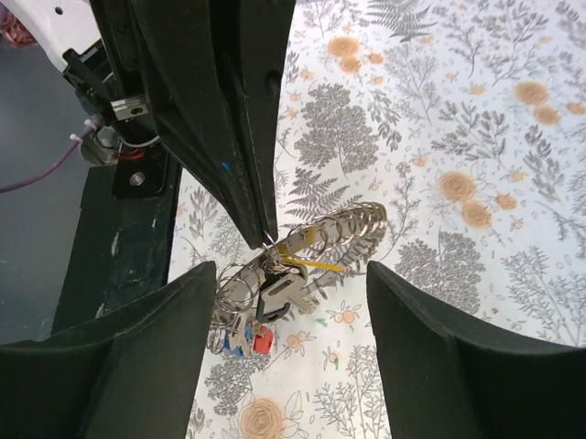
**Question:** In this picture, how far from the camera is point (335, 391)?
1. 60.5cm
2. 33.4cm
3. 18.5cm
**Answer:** 2. 33.4cm

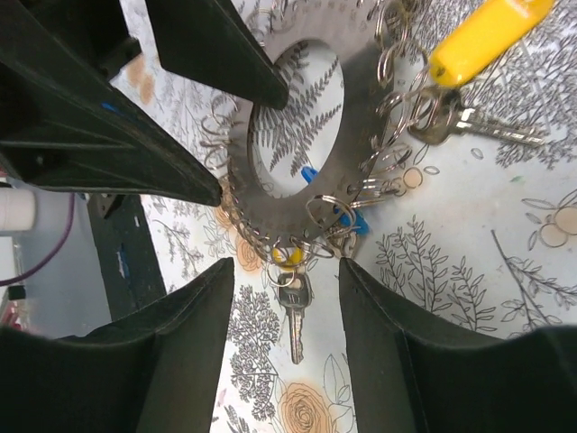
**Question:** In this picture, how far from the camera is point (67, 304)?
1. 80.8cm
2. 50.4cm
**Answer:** 2. 50.4cm

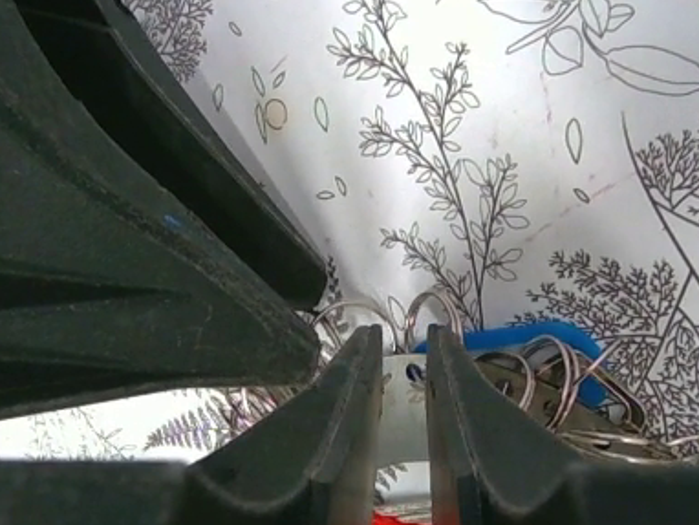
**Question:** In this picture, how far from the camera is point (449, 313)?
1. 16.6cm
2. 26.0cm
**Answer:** 1. 16.6cm

